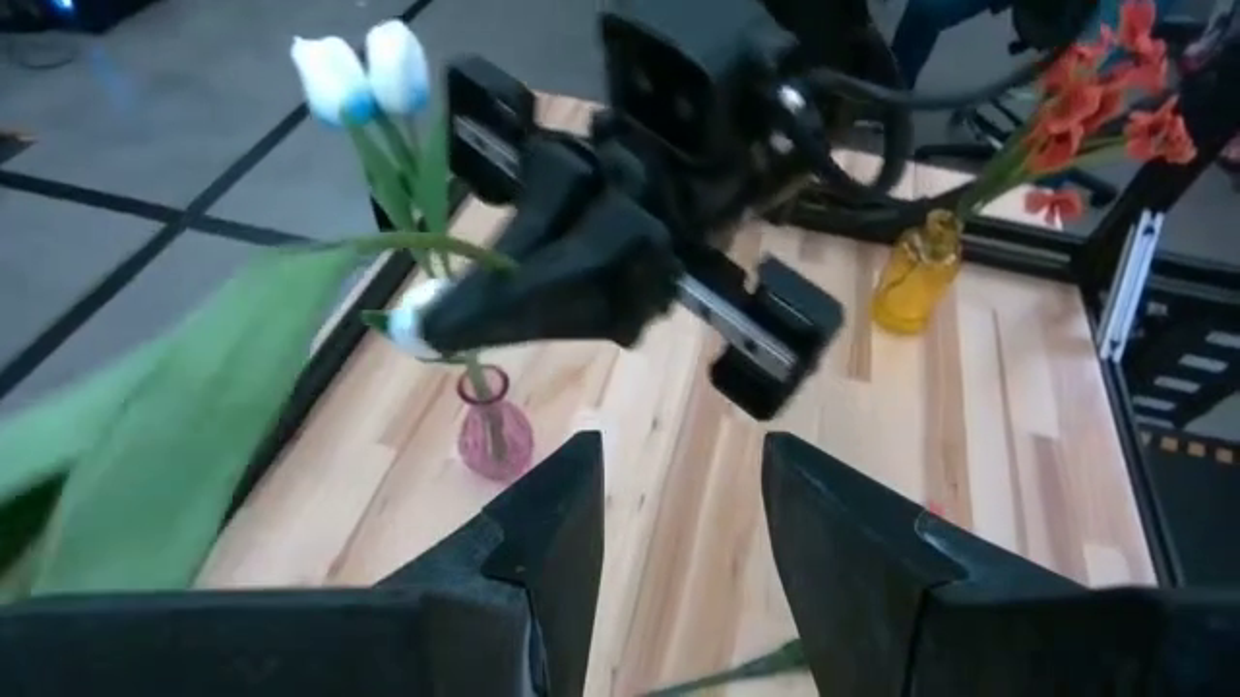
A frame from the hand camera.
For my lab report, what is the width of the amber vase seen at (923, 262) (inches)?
About 2.5 in.
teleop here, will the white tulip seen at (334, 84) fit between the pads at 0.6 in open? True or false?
False
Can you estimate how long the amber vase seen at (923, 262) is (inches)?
It comes to about 5.1 in.
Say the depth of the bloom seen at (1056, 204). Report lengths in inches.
Approximately 17.1 in.
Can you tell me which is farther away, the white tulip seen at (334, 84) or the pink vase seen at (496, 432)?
That's the pink vase.
